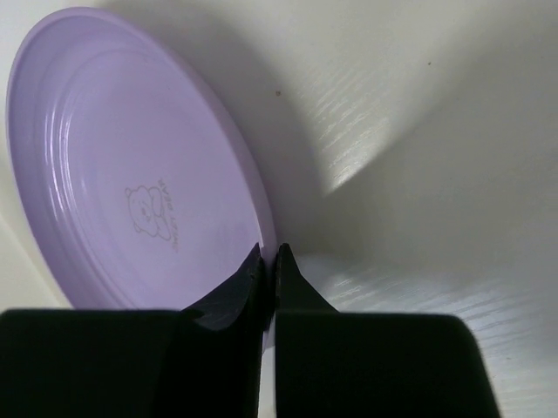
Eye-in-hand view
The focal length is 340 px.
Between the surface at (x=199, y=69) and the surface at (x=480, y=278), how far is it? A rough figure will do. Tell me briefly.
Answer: Close to 14cm.
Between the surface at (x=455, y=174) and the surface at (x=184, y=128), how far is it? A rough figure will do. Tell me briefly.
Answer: Close to 11cm.
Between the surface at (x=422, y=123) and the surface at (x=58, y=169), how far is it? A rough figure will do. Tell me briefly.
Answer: Close to 22cm.
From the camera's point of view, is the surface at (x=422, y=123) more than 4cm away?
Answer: Yes
